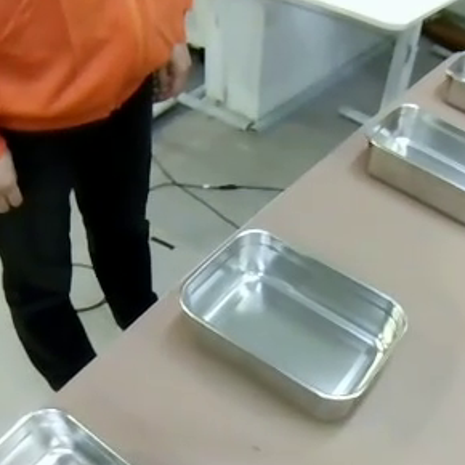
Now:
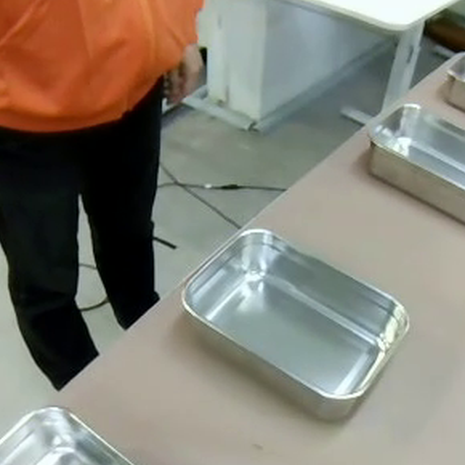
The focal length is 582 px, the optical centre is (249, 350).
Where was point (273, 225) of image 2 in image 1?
[270, 225]
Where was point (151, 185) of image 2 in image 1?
[144, 183]
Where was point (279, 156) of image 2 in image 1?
[277, 156]
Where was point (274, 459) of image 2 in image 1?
[273, 460]
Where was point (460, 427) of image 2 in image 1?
[459, 427]
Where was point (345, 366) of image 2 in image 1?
[343, 366]
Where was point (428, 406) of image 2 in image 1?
[427, 407]
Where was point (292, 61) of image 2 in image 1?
[290, 61]
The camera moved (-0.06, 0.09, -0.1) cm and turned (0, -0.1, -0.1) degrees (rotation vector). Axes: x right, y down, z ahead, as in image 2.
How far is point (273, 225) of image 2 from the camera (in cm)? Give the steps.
Same point in image 1: (270, 225)
Lens distortion: small
Corrected for the turn = (270, 225) rotated by (0, 0.1, 0.1) degrees = (271, 225)
Shift in x = 271 - 273 = -2 px, too small to triangulate
Estimated depth ≈ 64.1 cm
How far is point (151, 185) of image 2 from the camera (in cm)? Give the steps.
Same point in image 1: (144, 183)
Lens distortion: too large to triangulate
Estimated depth ≈ 109.2 cm
